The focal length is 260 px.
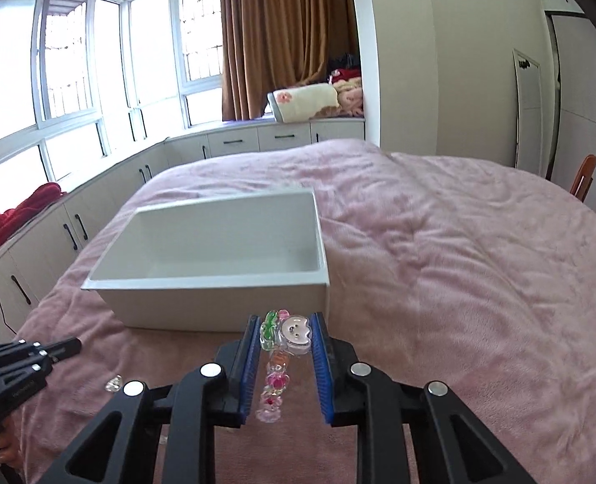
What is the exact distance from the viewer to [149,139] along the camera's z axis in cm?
183.0

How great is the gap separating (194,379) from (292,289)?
0.174 m

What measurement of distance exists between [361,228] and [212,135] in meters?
1.571

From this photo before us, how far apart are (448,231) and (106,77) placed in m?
2.701

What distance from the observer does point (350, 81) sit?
152.7 centimetres

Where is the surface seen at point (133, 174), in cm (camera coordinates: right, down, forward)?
(-97.5, -42.0, 127.1)

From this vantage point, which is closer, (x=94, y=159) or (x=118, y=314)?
(x=118, y=314)

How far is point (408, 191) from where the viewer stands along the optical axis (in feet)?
1.470

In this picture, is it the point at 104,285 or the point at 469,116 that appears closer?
the point at 104,285

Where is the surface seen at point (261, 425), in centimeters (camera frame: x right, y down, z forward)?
(-3.2, 16.9, 19.1)

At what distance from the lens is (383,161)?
1.940 ft

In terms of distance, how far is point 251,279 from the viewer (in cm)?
22.7

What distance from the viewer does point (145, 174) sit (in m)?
1.396

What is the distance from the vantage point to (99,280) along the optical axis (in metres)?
0.257

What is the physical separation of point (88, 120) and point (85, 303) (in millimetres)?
1960

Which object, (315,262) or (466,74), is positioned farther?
(466,74)

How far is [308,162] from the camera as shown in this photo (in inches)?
27.40
